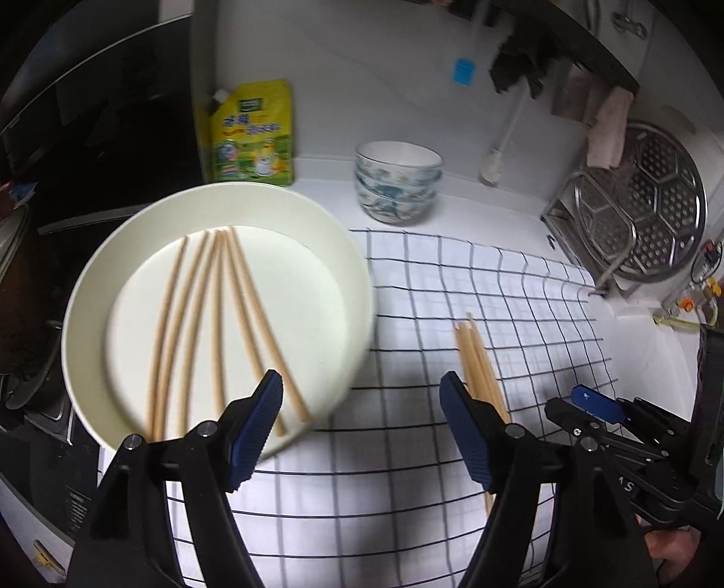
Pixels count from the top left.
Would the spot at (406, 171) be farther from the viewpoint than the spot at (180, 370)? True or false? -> true
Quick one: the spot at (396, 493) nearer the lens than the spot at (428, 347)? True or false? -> true
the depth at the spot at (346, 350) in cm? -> 24 centimetres
